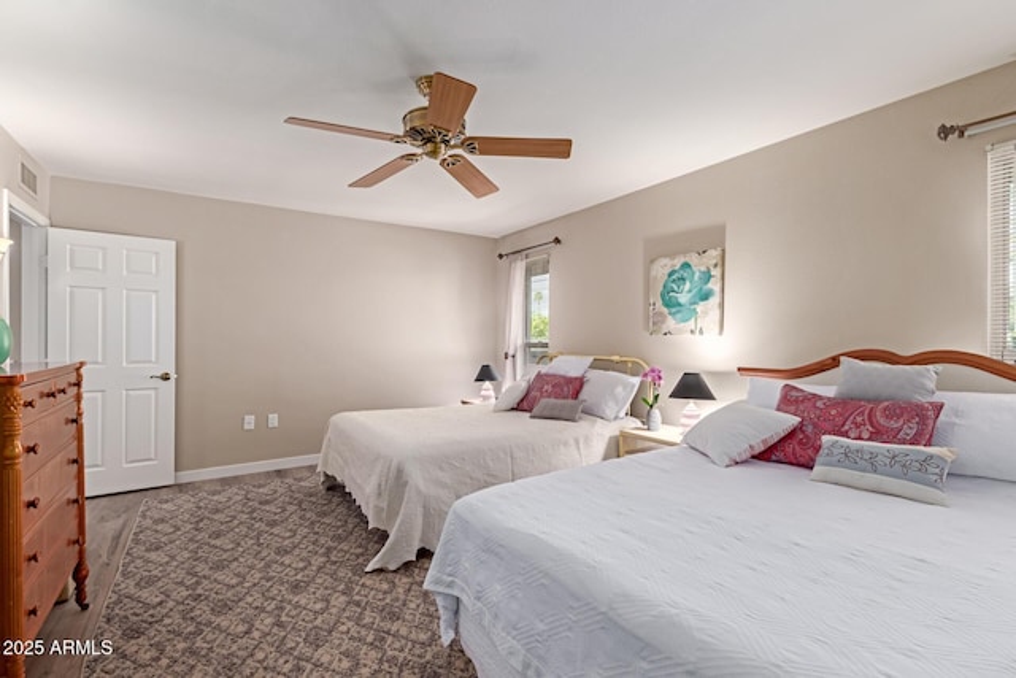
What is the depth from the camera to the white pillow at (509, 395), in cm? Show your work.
Edge pixels: (522, 379), (499, 411)
True size across the line of sight ≈ 33.6 cm
Apparent size = sqrt((522 - 499)^2 + (411 - 379)^2) = 39 px
Focal length ≈ 480 px
Distance from the camera = focal length * true size / apparent size = 480 * 33.6 / 39 = 413.5 cm
